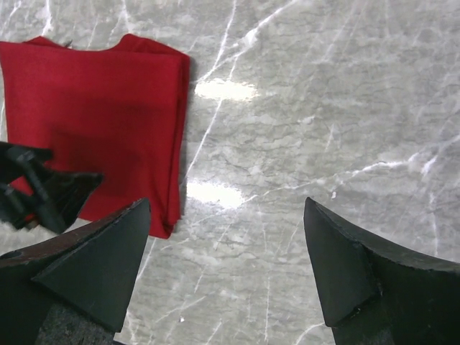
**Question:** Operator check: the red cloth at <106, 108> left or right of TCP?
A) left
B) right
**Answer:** A) left

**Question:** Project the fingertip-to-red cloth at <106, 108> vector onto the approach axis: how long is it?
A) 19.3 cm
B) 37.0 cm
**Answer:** A) 19.3 cm

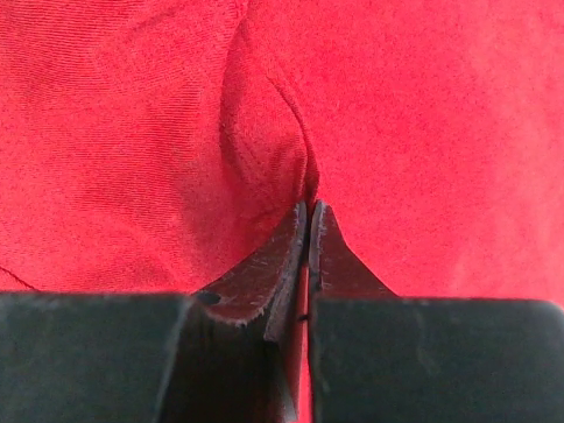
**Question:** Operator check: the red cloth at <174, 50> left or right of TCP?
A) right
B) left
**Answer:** B) left

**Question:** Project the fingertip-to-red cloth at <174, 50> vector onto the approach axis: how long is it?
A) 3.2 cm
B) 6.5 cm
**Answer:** A) 3.2 cm

